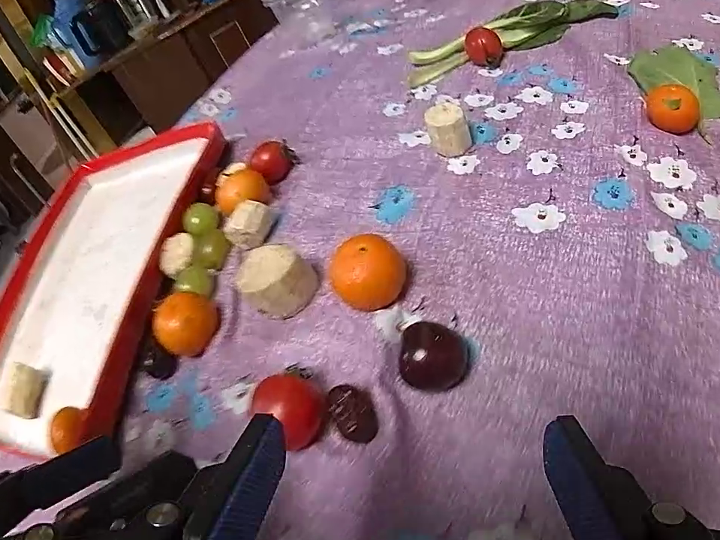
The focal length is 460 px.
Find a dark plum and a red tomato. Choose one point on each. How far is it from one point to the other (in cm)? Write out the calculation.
Dark plum: at (434, 355), depth: about 17.9 cm
Red tomato: at (289, 409), depth: about 17.8 cm
Difference in the image plane: about 6.2 cm
Depth difference = 17.9 - 17.8 = 0.1 cm
Distance = sqrt(difference in the image plane^2 + depth difference^2) = sqrt(6.2^2 + 0.1^2) = 6.2 cm
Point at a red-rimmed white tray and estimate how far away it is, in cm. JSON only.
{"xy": [25, 303], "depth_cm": 32.0}
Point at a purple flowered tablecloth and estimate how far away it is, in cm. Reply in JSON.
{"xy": [700, 348], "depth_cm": 16.3}
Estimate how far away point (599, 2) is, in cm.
34.1
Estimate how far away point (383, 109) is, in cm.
33.6
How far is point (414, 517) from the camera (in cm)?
16.0
